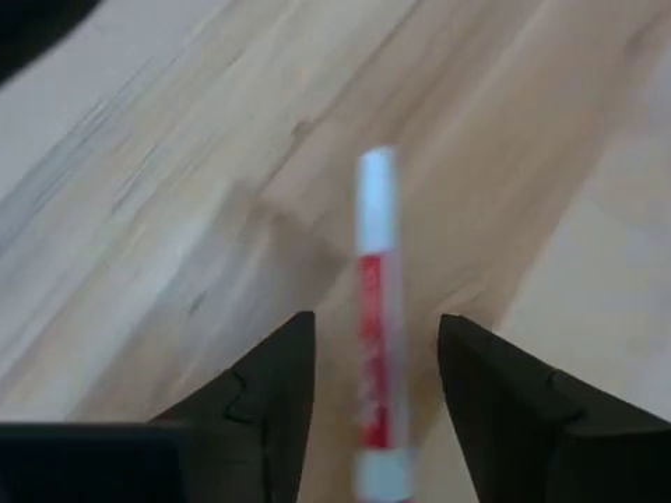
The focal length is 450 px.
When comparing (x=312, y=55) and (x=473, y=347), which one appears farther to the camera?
(x=312, y=55)

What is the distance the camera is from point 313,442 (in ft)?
0.38

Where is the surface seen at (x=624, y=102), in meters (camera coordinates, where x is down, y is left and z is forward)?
(-0.048, -0.093, 0.144)

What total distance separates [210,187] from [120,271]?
3.3cm

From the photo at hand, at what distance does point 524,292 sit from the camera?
0.418 feet

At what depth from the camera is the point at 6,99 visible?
0.13 metres

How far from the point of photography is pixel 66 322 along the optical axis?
11.7 cm

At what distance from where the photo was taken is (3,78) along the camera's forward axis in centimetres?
13.2

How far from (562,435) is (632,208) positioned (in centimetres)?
10.5

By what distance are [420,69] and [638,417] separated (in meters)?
0.12

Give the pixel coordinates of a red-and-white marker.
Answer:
(372, 324)

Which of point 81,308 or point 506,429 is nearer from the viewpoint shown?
point 506,429

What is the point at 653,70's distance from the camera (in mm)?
148

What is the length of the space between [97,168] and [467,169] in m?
0.11

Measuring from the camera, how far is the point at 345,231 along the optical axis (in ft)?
0.42

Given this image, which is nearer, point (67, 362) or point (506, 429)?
point (506, 429)

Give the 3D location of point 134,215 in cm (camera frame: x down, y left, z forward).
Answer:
(-1.0, 5.5, 12.5)

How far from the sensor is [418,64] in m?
0.14
